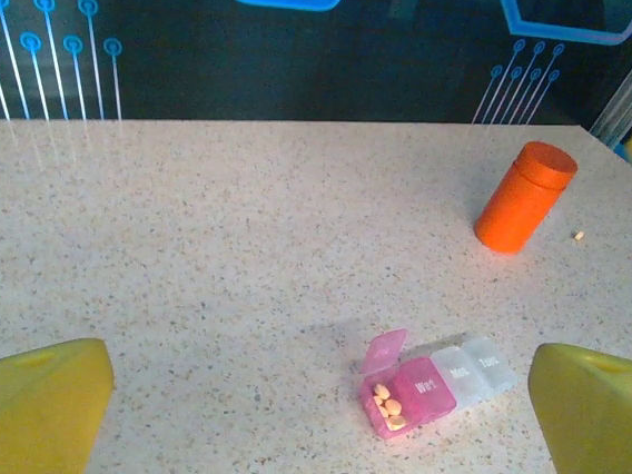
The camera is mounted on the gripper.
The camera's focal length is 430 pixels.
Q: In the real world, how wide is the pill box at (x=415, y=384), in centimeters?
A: 6.0
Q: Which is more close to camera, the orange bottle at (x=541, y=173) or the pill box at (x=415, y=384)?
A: pill box
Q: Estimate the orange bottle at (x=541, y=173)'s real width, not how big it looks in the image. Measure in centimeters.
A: 5.0
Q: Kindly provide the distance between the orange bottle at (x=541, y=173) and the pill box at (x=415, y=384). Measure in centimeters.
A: 22.3
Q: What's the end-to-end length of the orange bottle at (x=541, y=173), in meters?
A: 0.115
